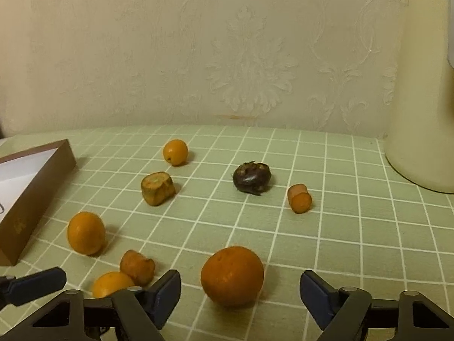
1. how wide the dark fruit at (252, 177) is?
About 3.7 cm, judging by the image.
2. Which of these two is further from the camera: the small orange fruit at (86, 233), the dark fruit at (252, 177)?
Farther: the dark fruit
